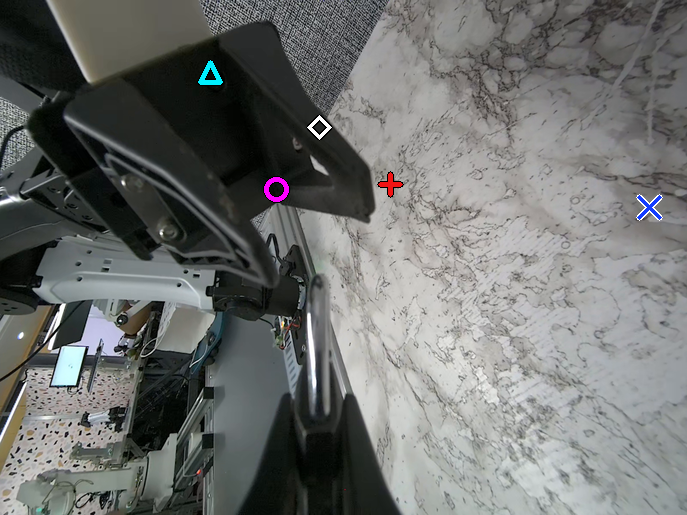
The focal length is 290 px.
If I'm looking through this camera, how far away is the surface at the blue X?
186 mm
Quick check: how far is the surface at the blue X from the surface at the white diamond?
218 mm
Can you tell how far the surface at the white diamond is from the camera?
82 mm
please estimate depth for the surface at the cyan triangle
103 mm
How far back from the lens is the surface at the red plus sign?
373 mm
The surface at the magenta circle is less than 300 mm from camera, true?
yes
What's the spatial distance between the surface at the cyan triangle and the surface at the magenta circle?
51 mm
